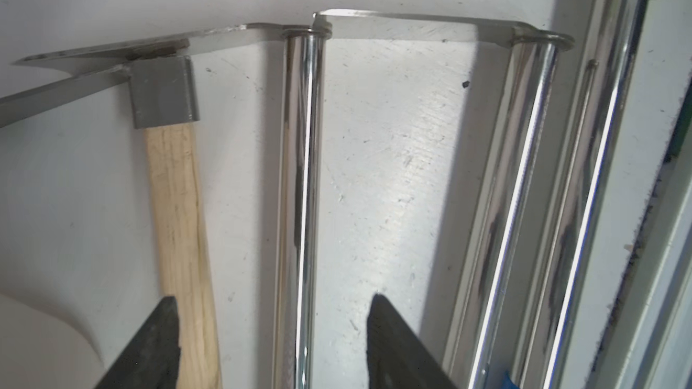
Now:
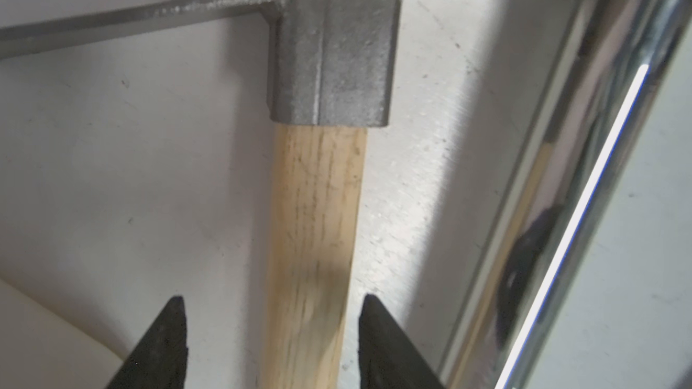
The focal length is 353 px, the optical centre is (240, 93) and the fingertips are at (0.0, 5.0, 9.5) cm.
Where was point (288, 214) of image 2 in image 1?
[154, 181]
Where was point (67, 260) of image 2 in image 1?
[32, 264]
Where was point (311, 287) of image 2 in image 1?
[175, 222]
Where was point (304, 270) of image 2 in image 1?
[168, 213]
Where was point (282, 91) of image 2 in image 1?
[136, 112]
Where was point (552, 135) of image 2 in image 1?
[287, 119]
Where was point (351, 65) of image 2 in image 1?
[171, 93]
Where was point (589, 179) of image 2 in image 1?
[305, 142]
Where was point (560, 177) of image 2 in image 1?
[295, 143]
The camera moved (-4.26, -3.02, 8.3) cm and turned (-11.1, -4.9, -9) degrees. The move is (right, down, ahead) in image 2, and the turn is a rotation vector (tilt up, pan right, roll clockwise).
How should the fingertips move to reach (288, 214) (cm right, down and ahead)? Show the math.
In image 1: (154, 181)
Lens distortion: small
With the camera's turn undone = (154, 181) rotated by (11.1, 4.9, 9) degrees = (180, 99)
Disparity in y = 99 - 214 = -115 px
Pixels from centre = 99 - 93 = 6 px
Depth = (focal length * move down - pixels from centre * move ahead) / disparity = (353 * (-3.02) - 6 * 8.3) / (-115) = (-1066.06 - 49.8) / (-115) = -1115.86 / (-115) = 9.7 cm
Right of the camera ~ 1.3 cm
Down from the camera ~ 3.1 cm
Offset = (right, down, depth) - fingertips = (1.3, 3.1, 9.7) - (0.0, 5.0, 9.5) = (1.3, -1.9, 0.2) cm
Is that point where the fingertips would close? maybe
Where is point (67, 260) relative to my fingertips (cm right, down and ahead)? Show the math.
In image 1: (32, 264)
Lens distortion: small
With the camera's turn undone = (32, 264) rotated by (11.1, 4.9, 9) degrees = (65, 153)
Disparity in y = 153 - 260 = -107 px
Pixels from centre = 153 - 93 = 60 px
Depth = (focal length * move down - pixels from centre * move ahead) / disparity = (353 * (-3.02) - 60 * 8.3) / (-107) = (-1066.06 - 498) / (-107) = -1564.06 / (-107) = 14.6 cm
Right of the camera ~ -7.3 cm
Down from the camera ~ 6.6 cm
Offset = (right, down, depth) - fingertips = (-7.3, 6.6, 14.6) - (0.0, 5.0, 9.5) = (-7.3, 1.6, 5.1) cm
Is that point where the fingertips would close? no
